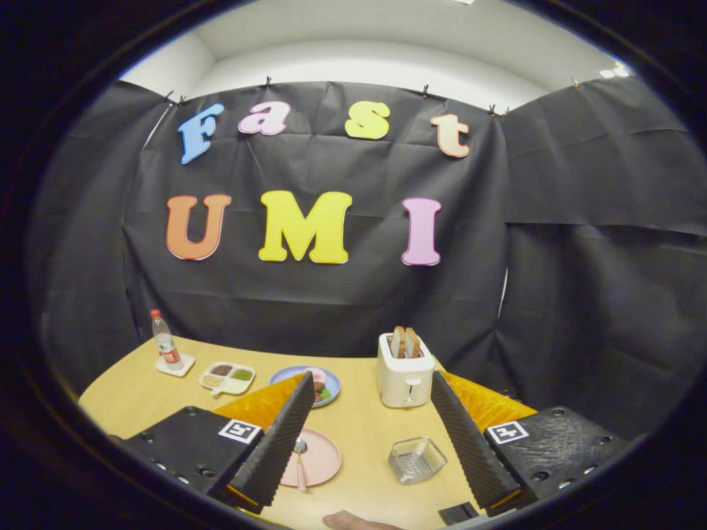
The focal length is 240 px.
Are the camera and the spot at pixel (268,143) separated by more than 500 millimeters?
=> Yes.
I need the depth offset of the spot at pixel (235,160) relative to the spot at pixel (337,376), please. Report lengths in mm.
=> 158 millimeters more distance.
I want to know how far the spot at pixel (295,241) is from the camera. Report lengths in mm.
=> About 863 millimeters from the camera.
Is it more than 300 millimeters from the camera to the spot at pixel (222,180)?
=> Yes.
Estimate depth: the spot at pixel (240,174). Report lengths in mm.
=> Roughly 820 millimeters.
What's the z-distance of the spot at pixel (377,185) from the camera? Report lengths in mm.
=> Depth: 885 millimeters.
